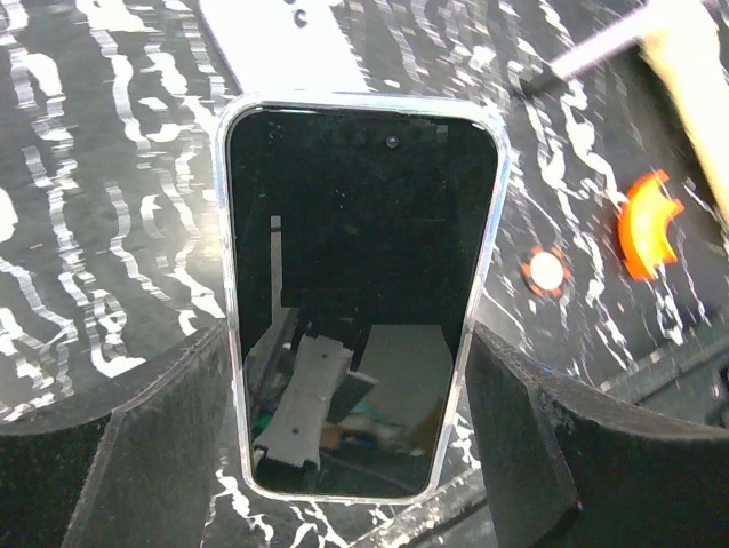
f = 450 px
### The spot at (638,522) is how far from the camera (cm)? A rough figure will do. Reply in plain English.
I'd say 6cm.

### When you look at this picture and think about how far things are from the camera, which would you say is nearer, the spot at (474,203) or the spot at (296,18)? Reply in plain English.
It's the spot at (474,203).

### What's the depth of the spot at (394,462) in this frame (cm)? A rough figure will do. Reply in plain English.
17cm, roughly.

